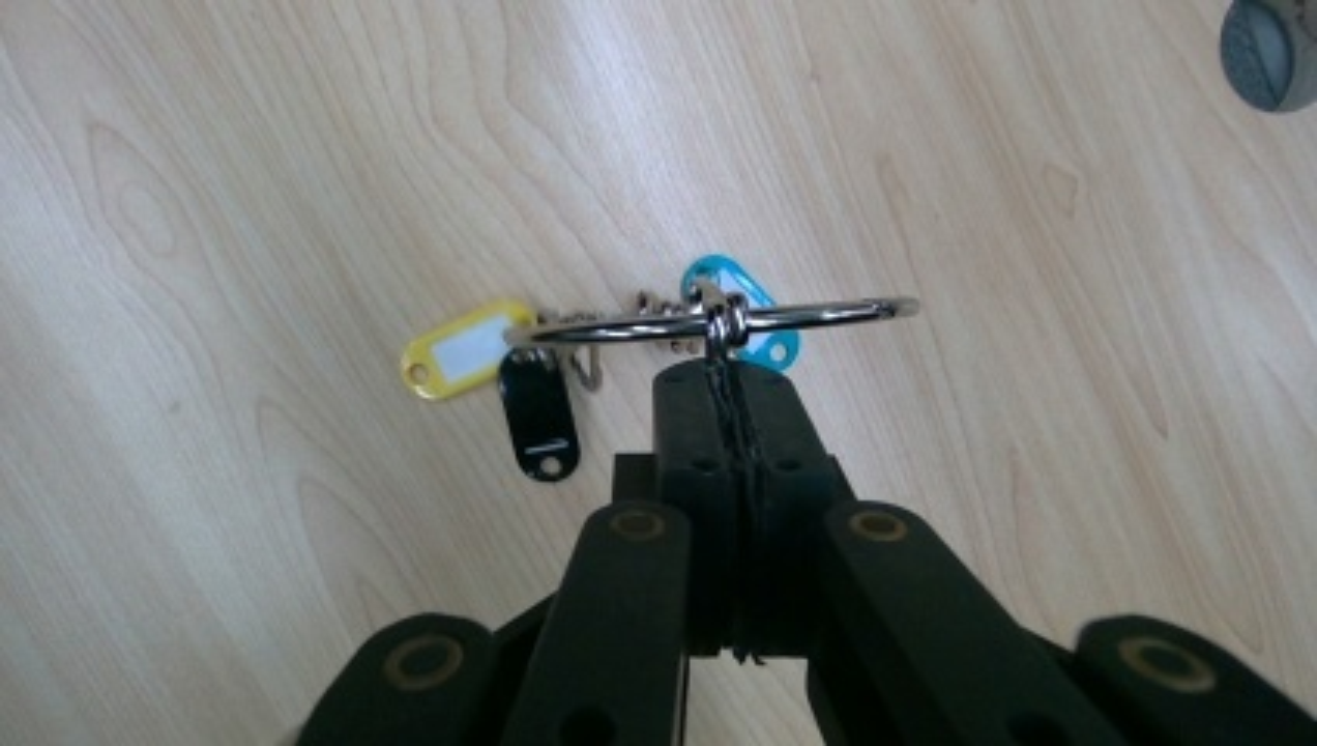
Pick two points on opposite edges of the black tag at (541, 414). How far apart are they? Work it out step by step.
Physical size ≈ 2.1 cm
Endpoints: (506, 423), (570, 407)
Apparent size = √((570 - 506)² + (423 - 407)²) = 66 px
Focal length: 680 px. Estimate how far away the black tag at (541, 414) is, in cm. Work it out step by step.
Distance = focal length × physical size / apparent size = 680 × 2.1 / 66 = 21.6 cm
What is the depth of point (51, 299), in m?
0.207
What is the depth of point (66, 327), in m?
0.208
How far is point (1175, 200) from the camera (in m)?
0.246
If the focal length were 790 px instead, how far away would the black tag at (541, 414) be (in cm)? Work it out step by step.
Distance = focal length × physical size / apparent size = 790 × 2.1 / 66 = 25.1 cm
